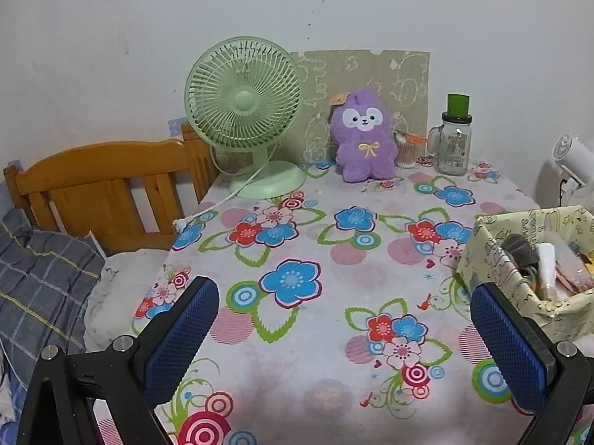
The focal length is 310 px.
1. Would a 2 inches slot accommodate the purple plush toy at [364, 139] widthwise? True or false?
False
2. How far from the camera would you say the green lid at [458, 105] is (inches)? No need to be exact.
25 inches
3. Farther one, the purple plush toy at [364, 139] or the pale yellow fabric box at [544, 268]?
The purple plush toy
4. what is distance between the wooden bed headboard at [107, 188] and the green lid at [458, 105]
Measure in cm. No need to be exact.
98 centimetres
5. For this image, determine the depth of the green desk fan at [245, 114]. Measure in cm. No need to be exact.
49 centimetres
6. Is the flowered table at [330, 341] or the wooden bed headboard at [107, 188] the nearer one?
The flowered table
